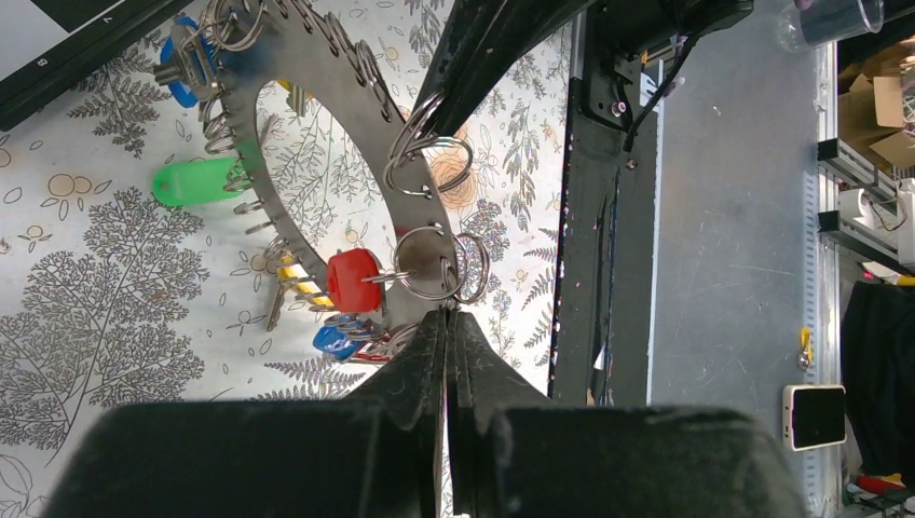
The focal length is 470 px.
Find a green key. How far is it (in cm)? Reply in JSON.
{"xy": [189, 183], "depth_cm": 23.8}
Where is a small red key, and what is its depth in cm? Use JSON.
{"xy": [354, 294], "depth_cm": 16.8}
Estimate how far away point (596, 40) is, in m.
0.424
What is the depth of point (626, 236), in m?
0.437
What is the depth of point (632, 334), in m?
0.433
